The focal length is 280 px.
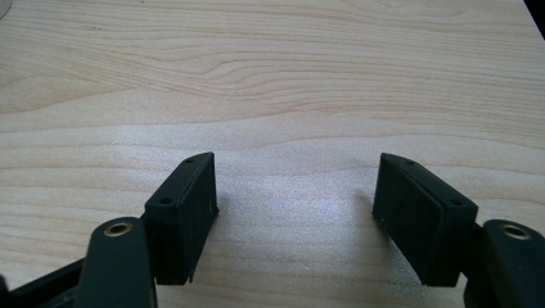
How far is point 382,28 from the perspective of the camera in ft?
0.535

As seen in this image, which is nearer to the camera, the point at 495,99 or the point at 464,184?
the point at 464,184

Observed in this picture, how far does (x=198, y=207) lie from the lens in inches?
2.94

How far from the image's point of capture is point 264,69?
0.477ft

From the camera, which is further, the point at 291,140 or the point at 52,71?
the point at 52,71

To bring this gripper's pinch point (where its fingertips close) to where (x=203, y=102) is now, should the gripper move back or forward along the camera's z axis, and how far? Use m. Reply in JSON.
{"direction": "forward", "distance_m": 0.022}

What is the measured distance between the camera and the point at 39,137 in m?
0.123

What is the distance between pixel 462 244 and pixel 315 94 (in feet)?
0.300

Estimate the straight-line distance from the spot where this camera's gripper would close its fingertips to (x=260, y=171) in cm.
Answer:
1.4

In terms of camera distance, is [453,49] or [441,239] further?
[453,49]

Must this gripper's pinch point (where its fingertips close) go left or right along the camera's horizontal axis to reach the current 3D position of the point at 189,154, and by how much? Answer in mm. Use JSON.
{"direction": "left", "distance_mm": 44}

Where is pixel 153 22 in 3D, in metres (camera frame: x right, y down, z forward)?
(-0.070, -0.078, 0.165)

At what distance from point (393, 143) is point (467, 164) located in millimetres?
31

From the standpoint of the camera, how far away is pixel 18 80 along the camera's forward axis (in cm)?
14.1

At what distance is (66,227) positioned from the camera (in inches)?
4.04

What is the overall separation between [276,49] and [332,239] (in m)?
0.105

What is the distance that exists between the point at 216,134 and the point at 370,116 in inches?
2.81

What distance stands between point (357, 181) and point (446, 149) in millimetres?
44

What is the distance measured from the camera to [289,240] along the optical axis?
0.101 m

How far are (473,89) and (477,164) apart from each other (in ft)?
0.149

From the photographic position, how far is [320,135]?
124 millimetres

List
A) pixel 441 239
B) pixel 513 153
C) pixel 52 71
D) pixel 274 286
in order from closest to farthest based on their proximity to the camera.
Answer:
pixel 441 239 → pixel 274 286 → pixel 513 153 → pixel 52 71

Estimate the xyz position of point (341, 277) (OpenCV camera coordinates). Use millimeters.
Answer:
(24, 42, 95)

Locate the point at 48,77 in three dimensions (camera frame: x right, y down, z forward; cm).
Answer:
(-11.5, -3.9, 14.2)

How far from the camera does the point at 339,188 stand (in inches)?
4.39

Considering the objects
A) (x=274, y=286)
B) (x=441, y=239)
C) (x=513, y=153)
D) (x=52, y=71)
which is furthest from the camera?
(x=52, y=71)

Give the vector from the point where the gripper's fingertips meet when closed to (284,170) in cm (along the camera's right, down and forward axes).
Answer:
(-0.4, 0.0, 0.3)
